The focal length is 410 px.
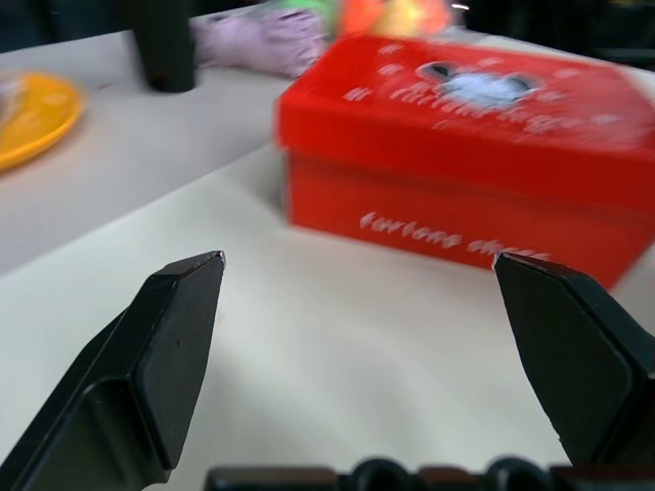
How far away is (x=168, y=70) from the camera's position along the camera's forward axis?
1.174 feet

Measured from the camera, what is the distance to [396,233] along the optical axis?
0.714 ft

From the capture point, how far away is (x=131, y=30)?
13.10 inches

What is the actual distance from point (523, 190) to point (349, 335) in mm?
101

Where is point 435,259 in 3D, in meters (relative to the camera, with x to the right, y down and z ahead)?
(0.058, 0.008, 0.221)

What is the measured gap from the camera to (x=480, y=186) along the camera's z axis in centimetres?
18.5

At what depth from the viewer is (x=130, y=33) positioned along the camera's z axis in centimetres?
33.6

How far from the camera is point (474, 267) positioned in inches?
8.40

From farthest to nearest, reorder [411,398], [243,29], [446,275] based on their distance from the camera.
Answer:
[243,29], [446,275], [411,398]

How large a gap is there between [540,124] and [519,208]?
0.146 ft

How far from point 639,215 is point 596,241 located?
0.021 metres

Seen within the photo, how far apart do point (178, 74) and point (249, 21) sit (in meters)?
0.085

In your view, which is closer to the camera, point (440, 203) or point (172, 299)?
point (172, 299)

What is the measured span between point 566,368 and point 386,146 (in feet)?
0.427

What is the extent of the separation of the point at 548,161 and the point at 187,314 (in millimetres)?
159

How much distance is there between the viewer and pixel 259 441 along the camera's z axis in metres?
0.139

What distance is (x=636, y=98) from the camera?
0.732 feet

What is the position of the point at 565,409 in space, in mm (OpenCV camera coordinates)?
(44, 31, 74)

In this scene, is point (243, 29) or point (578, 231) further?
point (243, 29)

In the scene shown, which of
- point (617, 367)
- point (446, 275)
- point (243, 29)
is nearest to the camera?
point (617, 367)

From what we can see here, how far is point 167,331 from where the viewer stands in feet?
0.221

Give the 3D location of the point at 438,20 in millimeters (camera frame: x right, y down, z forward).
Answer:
(134, -273, 490)
